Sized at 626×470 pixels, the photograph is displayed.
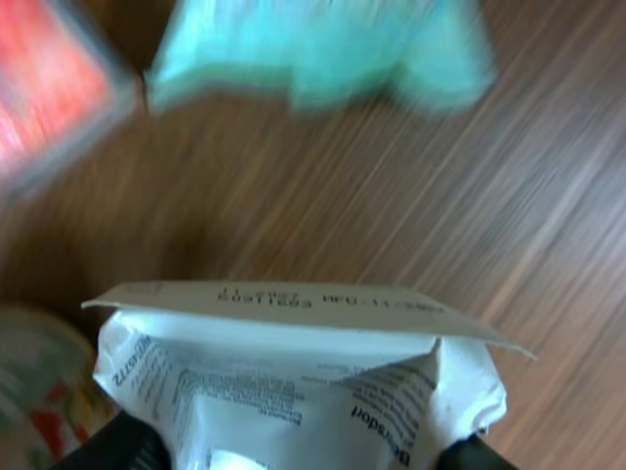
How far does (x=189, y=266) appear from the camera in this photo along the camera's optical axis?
0.132 meters

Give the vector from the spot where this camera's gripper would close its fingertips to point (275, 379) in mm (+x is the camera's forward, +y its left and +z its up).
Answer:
(-22, 1, 10)

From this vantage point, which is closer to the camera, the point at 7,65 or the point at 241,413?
the point at 241,413

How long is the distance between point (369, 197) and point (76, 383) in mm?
103

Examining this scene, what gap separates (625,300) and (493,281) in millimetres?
46

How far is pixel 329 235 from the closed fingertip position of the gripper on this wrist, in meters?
0.053

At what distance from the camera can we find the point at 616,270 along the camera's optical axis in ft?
0.468

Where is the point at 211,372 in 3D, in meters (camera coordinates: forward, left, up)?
(0.073, 0.018, -0.024)

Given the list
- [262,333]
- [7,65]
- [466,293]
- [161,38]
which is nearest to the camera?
[262,333]

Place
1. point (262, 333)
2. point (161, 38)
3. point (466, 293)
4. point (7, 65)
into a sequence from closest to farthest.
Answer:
point (262, 333) → point (7, 65) → point (161, 38) → point (466, 293)

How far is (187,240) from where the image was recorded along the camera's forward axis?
0.131 m

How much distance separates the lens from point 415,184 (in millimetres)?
133

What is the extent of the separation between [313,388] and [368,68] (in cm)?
7.9

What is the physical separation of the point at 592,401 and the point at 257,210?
133mm

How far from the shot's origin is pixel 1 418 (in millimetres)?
93

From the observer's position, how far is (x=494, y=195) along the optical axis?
0.135 metres

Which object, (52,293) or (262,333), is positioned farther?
(52,293)

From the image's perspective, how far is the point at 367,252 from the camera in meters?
0.136

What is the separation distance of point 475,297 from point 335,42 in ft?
0.296

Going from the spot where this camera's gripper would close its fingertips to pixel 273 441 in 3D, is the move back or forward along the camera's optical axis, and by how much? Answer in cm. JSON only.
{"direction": "back", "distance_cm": 2.2}

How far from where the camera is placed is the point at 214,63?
0.102 metres

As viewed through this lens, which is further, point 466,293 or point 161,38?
point 466,293

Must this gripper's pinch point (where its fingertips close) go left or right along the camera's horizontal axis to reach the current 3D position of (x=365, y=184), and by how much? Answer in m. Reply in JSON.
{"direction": "right", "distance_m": 0.022}

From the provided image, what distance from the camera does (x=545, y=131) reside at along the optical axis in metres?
0.133

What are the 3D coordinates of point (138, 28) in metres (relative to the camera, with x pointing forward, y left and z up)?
(0.119, 0.051, 0.060)

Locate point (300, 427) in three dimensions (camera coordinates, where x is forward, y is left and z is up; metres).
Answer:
(0.073, 0.002, -0.033)

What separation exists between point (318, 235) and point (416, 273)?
0.034 meters
